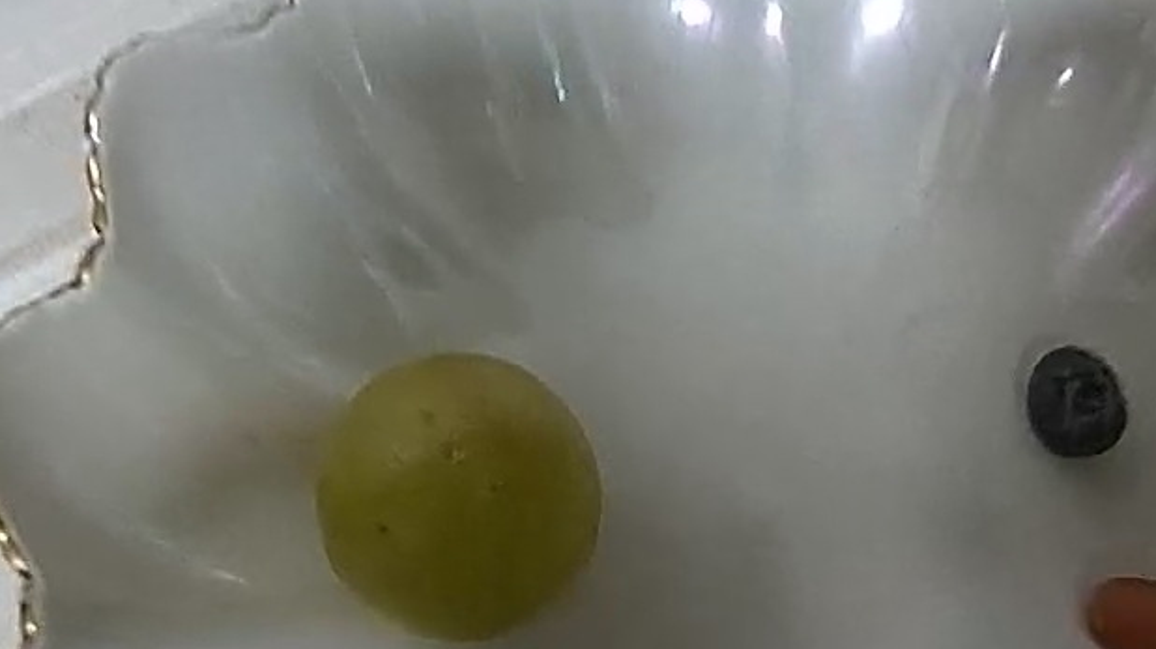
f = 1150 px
Depth to the green fruit, please. Use a full sentence. -> In this image, the depth of the green fruit is roughly 17.6 cm.
To pick up the green fruit, how wide is it across? Use a full sentence. -> The width across the green fruit works out to 4.8 cm.
In this picture, how far from the camera is the white scalloped bowl? Use a full sentence. -> In this image, the depth of the white scalloped bowl is roughly 23.8 cm.
